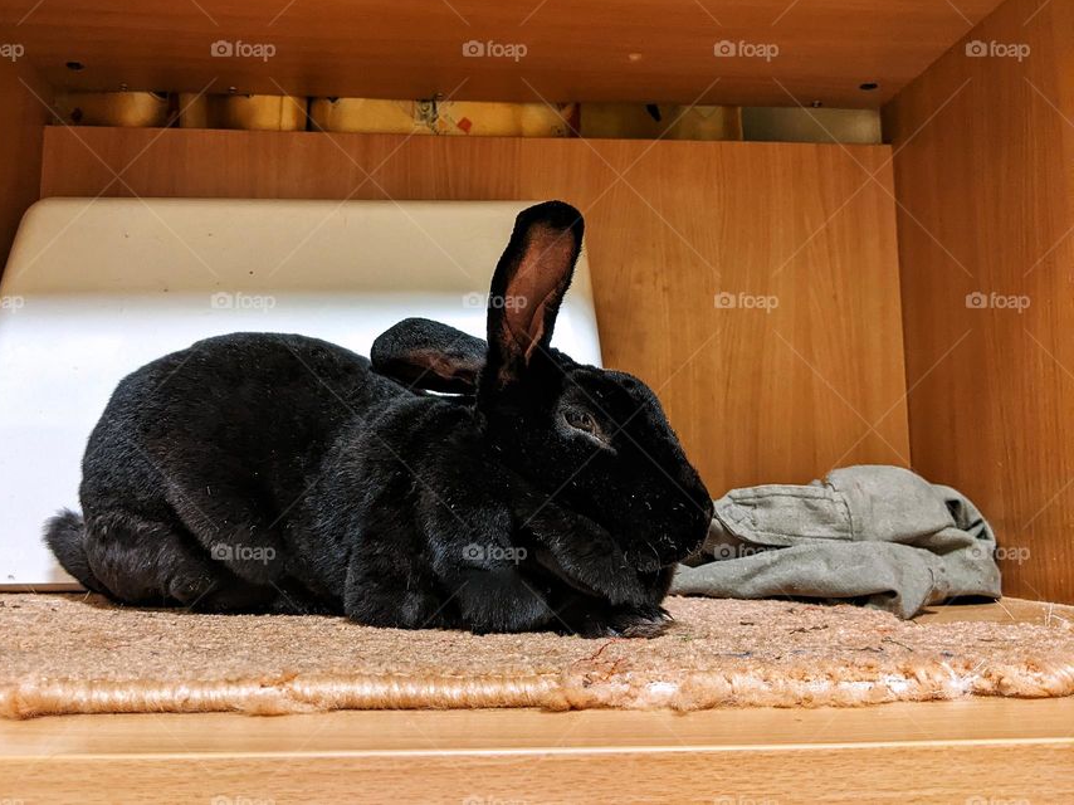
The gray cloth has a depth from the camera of 1.07 meters.
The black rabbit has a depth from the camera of 0.90 meters.
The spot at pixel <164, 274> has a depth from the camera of 1.14 meters.
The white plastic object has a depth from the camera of 1.13 meters.
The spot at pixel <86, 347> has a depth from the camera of 1.11 meters.
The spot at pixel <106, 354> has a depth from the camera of 1.11 meters.
